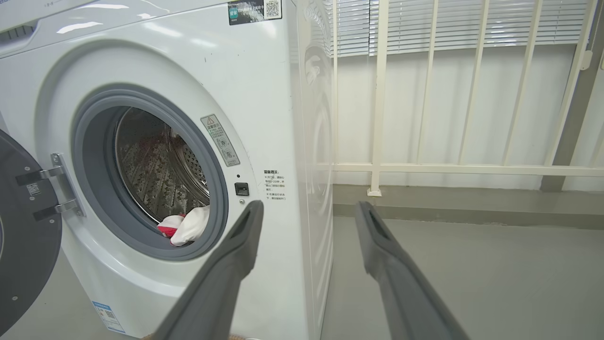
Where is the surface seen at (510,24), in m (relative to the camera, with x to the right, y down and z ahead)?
(0.805, -0.560, 0.829)

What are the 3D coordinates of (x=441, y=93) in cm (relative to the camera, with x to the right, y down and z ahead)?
(60.7, -32.9, 97.1)

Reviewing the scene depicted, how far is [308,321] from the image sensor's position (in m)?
0.404

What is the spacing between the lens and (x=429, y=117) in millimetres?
1012

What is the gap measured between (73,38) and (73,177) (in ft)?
0.886

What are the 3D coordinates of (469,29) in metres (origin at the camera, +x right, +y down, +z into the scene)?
(0.668, -0.556, 0.875)

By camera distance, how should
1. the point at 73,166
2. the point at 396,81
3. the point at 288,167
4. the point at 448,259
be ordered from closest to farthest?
the point at 288,167 → the point at 73,166 → the point at 448,259 → the point at 396,81

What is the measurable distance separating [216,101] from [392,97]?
2.997 feet

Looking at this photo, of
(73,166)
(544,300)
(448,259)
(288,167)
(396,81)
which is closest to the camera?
(288,167)

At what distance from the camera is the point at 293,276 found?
1.219 ft

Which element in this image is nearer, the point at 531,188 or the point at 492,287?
the point at 492,287

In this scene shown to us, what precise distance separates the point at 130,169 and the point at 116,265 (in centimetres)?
21.7

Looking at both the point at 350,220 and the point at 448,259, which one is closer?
the point at 448,259

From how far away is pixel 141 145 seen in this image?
591 mm

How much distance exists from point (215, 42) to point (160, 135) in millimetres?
494

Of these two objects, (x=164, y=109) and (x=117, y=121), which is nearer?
(x=164, y=109)

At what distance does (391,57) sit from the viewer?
96.4 centimetres

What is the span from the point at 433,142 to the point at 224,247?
117.1 cm

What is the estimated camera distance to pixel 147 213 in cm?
53.4

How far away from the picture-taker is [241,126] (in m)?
0.306

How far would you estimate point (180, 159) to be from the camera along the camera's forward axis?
72.4cm

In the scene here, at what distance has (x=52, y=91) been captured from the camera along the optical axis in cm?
37.3

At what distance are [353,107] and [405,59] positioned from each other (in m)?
0.287
